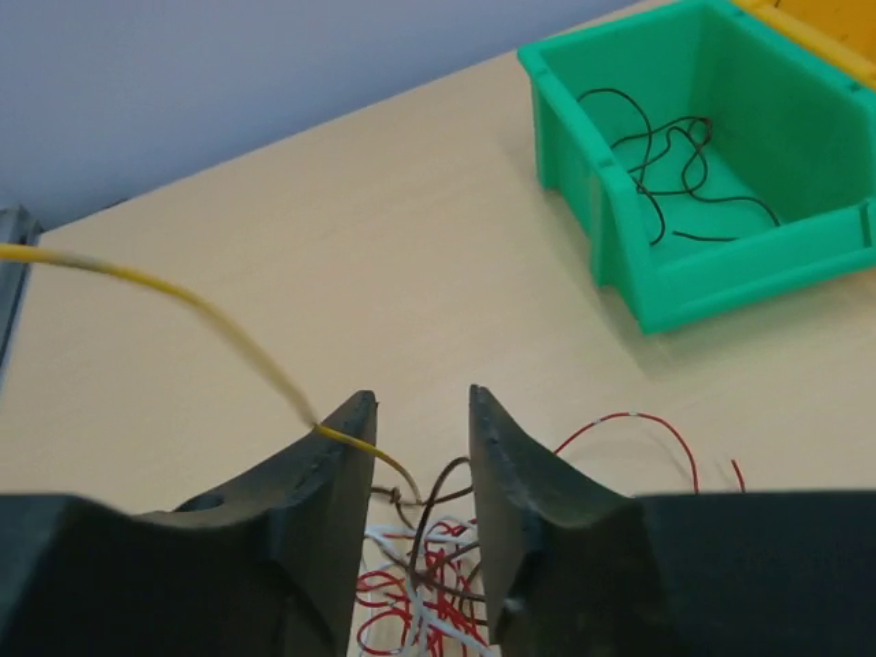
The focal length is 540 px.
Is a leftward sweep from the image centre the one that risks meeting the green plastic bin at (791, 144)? no
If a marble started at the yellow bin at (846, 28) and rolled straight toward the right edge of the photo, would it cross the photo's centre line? no
